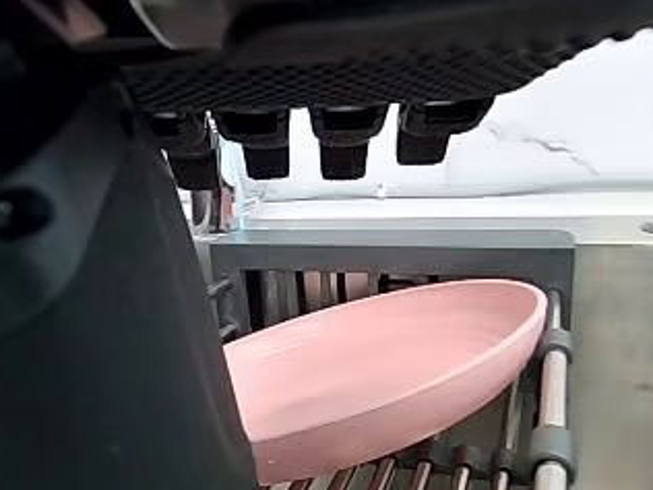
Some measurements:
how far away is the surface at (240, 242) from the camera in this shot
approx. 40.2 centimetres

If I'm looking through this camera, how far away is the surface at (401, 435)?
approx. 18.5 centimetres

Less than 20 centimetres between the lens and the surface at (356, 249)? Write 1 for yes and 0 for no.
0

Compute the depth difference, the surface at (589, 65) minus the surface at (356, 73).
approx. 37.4 centimetres

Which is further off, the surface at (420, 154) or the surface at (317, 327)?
the surface at (317, 327)

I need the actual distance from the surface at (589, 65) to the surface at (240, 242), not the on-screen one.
approx. 26.7 centimetres

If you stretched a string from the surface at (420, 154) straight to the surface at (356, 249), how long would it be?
approx. 22.6 centimetres

